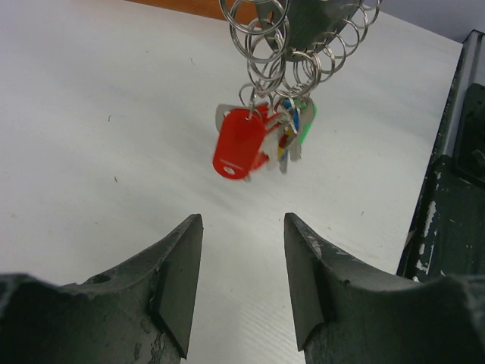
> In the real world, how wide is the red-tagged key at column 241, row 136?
roughly 2.2 centimeters
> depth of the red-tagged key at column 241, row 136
roughly 15.3 centimeters
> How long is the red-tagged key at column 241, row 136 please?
roughly 3.7 centimeters
